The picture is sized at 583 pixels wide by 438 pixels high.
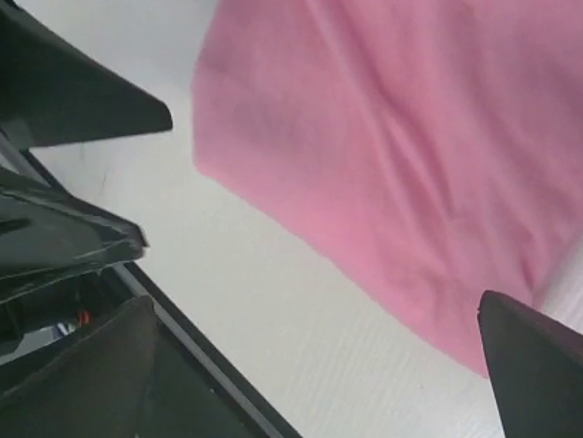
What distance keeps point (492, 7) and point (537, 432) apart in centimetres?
21.0

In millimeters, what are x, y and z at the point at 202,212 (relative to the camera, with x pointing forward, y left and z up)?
(419, 65, 5)

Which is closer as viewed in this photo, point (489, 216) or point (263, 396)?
point (489, 216)

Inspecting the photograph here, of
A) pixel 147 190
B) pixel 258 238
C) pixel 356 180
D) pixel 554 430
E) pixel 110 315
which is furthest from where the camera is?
pixel 147 190

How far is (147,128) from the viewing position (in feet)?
0.915

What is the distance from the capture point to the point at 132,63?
0.439 m

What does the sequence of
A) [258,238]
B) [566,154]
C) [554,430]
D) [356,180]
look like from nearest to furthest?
[554,430], [566,154], [356,180], [258,238]

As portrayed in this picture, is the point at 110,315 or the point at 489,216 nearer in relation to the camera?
the point at 110,315

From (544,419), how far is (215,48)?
0.306 meters

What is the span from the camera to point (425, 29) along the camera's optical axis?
0.281m

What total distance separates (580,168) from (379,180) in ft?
0.330

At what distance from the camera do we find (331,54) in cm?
31.8

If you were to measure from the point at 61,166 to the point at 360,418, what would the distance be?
0.368m

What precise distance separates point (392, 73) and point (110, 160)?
0.280 m

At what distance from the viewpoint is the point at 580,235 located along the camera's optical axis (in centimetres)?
25.1

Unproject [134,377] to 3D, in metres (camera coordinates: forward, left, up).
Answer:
(0.133, 0.037, -0.037)

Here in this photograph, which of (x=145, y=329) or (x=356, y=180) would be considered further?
(x=356, y=180)

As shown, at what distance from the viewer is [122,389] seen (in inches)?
4.92

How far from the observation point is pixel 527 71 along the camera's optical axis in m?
0.254

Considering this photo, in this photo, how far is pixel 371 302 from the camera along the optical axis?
13.13 inches

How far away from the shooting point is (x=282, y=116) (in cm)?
33.7

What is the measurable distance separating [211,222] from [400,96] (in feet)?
0.592

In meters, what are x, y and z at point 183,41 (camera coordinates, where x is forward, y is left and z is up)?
(0.398, 0.074, 0.123)
